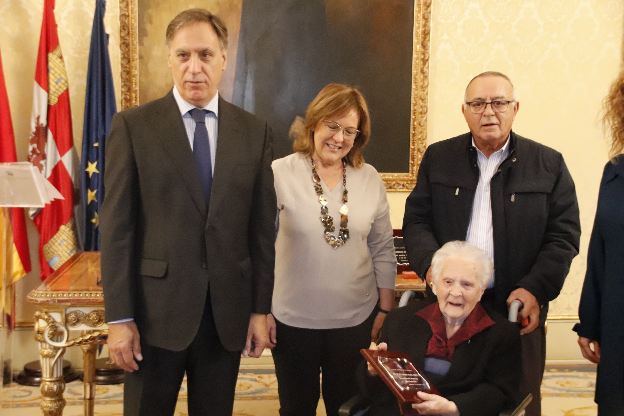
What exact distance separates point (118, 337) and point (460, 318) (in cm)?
125

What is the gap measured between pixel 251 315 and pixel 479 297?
2.89 ft

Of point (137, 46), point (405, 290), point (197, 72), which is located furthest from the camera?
point (137, 46)

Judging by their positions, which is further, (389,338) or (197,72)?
(389,338)

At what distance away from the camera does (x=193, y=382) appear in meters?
1.95

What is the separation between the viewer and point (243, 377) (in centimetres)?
420

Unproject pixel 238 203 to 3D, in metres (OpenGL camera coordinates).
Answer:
(-0.25, 0.02, -1.90)

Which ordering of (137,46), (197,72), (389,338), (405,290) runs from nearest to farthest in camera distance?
(197,72)
(389,338)
(405,290)
(137,46)

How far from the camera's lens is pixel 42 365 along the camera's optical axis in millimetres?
2725

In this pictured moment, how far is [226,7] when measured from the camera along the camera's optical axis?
13.3ft

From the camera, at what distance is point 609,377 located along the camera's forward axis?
6.73ft

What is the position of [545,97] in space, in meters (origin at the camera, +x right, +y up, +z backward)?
(1.83, 0.87, -4.36)

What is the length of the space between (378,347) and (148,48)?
9.48ft

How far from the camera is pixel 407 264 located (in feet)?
11.4

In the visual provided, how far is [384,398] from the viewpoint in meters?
2.14

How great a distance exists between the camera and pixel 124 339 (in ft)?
5.90

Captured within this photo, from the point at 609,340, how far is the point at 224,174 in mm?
1531

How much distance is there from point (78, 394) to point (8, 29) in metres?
2.56

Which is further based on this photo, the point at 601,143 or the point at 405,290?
the point at 601,143

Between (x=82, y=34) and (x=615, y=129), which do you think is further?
(x=82, y=34)

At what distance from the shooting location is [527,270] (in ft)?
7.84

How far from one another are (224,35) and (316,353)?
4.46 ft

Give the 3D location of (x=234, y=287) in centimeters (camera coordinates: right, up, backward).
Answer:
(-26, -27, -189)
